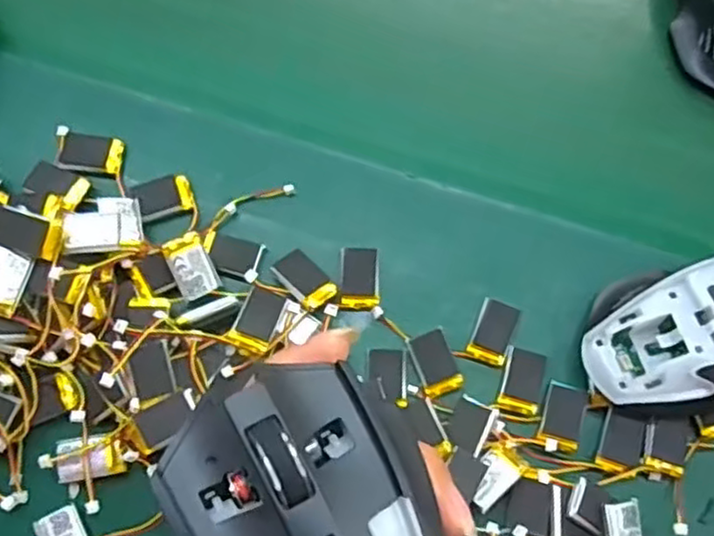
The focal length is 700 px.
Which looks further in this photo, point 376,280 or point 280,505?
point 376,280

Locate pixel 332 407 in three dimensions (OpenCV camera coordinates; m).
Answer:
(-0.006, 0.037, 0.185)

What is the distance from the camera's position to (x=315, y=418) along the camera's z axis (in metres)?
0.181

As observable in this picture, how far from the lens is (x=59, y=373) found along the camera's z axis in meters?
0.351

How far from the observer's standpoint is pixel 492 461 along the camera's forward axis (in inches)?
12.96

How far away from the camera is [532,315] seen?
1.179ft

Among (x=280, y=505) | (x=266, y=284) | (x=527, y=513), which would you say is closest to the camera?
(x=280, y=505)

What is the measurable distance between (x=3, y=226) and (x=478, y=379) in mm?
245

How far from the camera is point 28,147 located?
39.7 centimetres

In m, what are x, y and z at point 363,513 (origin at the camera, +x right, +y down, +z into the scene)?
(0.002, 0.063, 0.174)

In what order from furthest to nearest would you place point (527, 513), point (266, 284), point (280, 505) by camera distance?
point (266, 284), point (527, 513), point (280, 505)

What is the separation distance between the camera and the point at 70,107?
41.1cm

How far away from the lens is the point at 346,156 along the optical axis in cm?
40.0

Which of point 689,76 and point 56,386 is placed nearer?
point 56,386

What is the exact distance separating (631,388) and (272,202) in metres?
0.209

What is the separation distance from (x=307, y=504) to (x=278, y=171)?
0.839 ft

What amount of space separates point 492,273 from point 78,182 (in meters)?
0.226

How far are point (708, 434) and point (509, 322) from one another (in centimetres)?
11.2

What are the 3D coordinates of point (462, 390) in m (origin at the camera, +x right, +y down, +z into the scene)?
(0.054, 0.063, 0.348)

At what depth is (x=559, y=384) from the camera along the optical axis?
34.6 cm

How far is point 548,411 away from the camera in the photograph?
0.341 m

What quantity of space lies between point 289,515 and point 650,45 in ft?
1.237

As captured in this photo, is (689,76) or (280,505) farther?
(689,76)
